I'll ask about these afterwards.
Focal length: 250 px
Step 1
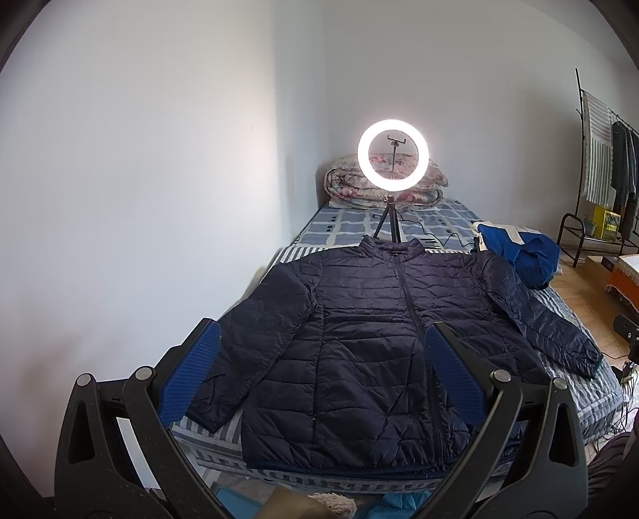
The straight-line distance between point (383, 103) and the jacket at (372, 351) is 1.74 m.
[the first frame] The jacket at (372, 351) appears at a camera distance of 0.42 m.
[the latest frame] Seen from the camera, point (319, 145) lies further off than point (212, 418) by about 1.13 m.
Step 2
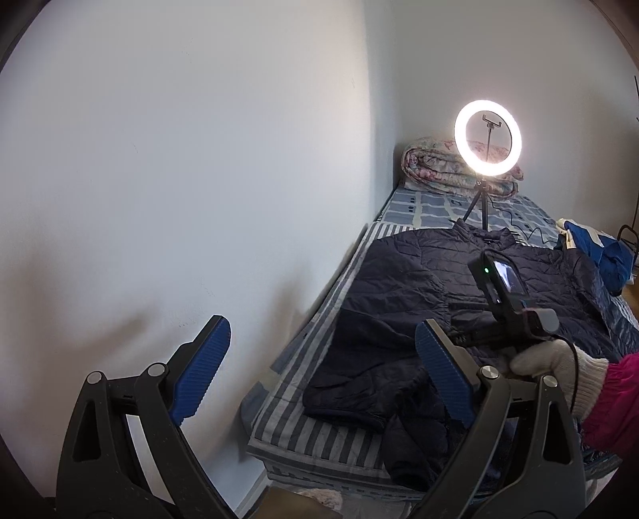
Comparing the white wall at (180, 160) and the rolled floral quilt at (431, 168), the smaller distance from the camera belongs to the white wall.
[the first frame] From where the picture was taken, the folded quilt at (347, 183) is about 1.42 m away.
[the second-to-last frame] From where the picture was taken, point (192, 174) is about 0.41 m away.
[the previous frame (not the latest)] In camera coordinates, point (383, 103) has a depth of 1.53 m.
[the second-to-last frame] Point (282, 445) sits 0.26 m from the camera.
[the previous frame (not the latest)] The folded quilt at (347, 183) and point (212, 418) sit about 1.35 m from each other.
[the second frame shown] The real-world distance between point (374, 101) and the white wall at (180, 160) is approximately 0.77 m.
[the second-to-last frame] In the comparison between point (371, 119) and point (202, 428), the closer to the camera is point (202, 428).
